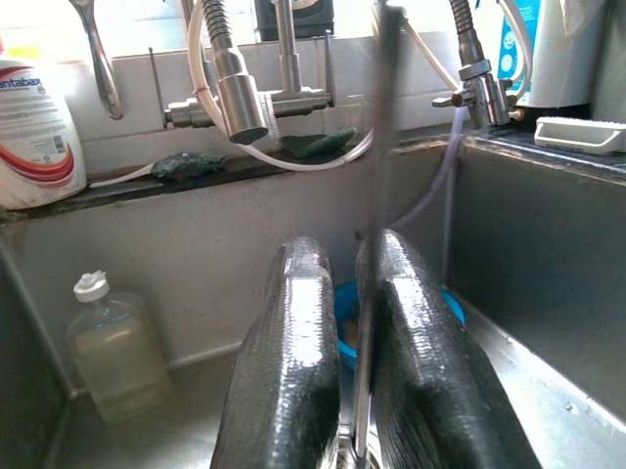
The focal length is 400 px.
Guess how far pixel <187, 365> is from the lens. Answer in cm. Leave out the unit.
46.4
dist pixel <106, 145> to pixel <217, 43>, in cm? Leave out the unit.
26.8
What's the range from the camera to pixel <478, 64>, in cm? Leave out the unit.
30.7
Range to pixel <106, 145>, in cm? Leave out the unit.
42.5
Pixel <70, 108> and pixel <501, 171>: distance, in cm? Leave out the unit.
46.0
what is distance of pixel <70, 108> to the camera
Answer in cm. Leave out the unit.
40.2
